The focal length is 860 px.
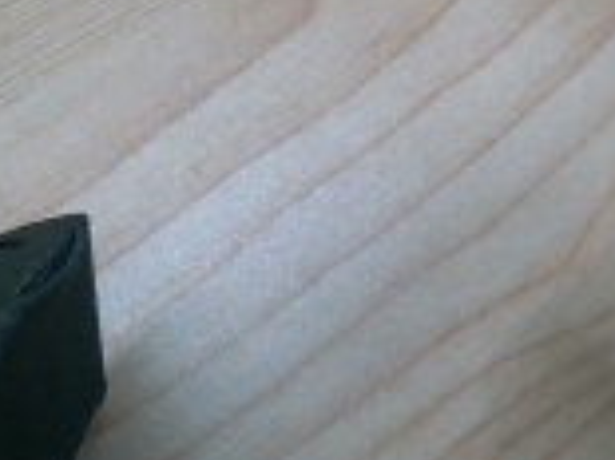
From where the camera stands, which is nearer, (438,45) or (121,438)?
(121,438)

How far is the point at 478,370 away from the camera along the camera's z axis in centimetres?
10.4

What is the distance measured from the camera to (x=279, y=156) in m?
0.12

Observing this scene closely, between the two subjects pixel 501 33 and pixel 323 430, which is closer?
pixel 323 430

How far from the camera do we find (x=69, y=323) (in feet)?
0.27

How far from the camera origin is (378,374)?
104 mm

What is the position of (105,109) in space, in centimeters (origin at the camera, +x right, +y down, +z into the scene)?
(-2.9, -1.7, 12.3)

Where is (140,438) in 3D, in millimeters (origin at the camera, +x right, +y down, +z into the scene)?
(-20, 24, 99)

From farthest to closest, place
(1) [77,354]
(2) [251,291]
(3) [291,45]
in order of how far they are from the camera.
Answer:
(3) [291,45] > (2) [251,291] > (1) [77,354]

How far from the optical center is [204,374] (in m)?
0.10

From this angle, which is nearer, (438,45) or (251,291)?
(251,291)

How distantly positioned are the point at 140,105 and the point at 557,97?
0.06 meters

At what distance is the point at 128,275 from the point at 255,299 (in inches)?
0.65

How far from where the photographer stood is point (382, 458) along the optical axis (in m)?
0.10

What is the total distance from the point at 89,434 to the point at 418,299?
0.04 meters

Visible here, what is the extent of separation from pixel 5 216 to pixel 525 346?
6.9cm

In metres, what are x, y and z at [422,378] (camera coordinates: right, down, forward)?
(0.014, 0.018, 0.103)

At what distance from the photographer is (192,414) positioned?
0.10 meters

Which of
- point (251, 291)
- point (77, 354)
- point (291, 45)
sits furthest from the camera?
point (291, 45)

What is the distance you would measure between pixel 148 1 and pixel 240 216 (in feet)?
0.13

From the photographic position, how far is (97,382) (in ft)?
0.32

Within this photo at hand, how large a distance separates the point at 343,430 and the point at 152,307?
1.12 inches

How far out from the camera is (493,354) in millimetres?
105
